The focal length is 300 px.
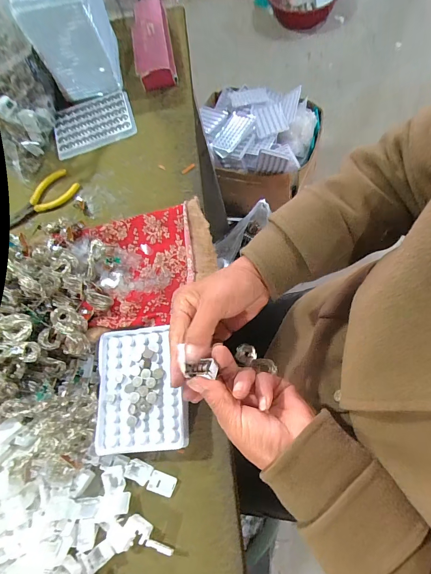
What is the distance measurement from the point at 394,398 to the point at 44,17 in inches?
22.90

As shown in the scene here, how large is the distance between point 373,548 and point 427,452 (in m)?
0.077

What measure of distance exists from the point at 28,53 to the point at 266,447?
1.897ft

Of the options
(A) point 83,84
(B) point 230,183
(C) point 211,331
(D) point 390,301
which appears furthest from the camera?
(B) point 230,183

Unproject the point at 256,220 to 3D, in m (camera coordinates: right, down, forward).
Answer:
(0.148, -0.228, 1.071)

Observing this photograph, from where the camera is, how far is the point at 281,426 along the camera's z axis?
241mm

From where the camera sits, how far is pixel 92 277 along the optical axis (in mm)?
398

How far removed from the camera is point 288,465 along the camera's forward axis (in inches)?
8.64

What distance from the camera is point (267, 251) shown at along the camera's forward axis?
286 millimetres

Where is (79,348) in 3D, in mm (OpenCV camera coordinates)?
(-147, 69, 343)

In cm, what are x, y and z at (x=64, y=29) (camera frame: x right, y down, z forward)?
(-19.1, -33.1, 43.8)

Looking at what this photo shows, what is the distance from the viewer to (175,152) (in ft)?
1.541

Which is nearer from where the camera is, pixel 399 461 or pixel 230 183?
pixel 399 461

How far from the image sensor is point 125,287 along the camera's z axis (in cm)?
39.0

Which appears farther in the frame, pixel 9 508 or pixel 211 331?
pixel 9 508

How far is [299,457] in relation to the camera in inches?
8.67

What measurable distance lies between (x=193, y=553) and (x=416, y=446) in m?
0.244

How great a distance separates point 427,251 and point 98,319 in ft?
1.079

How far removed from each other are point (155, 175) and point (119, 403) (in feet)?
1.036

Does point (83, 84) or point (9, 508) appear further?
point (83, 84)

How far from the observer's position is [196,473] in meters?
0.313

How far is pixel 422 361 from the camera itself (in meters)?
0.182

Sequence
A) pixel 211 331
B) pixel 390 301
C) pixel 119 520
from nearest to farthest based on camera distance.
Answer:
pixel 390 301 → pixel 211 331 → pixel 119 520
